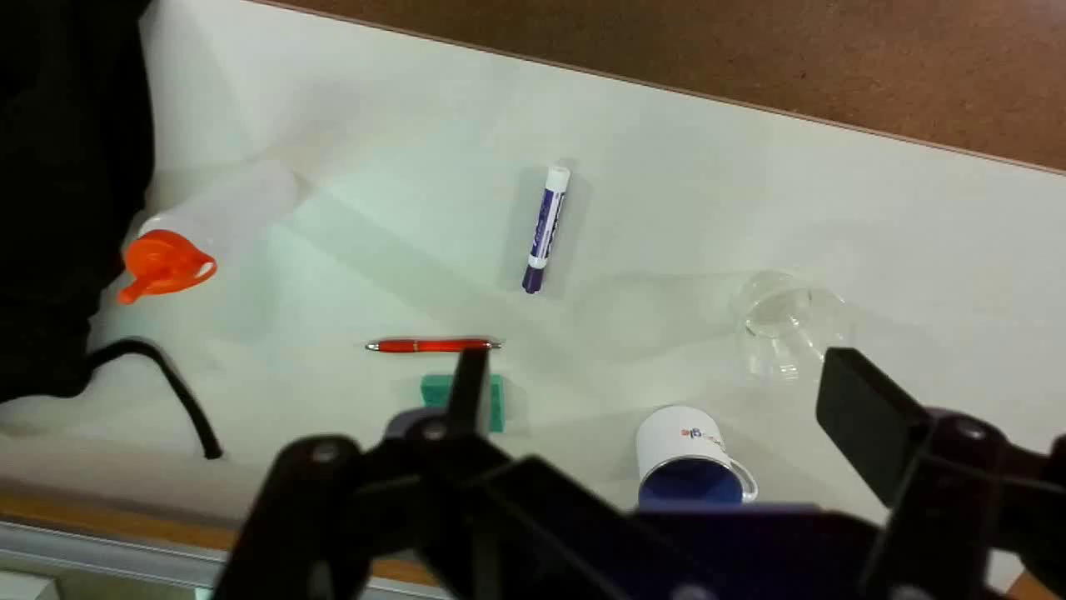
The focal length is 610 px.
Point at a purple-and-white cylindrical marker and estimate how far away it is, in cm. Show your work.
Location: (556, 182)
Opposite edges: (528, 292), (561, 167)
Size in pixels = √((561 - 528)² + (292 - 167)²) = 129 px
Actual size ≈ 11.9 cm
Depth = focal length × actual size / size in pixels = 610 × 11.9 / 129 = 56.3 cm
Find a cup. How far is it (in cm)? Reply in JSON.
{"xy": [689, 472], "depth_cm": 58.3}
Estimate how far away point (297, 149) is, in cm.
53.2
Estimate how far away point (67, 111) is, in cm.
48.3
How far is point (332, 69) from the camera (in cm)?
50.1
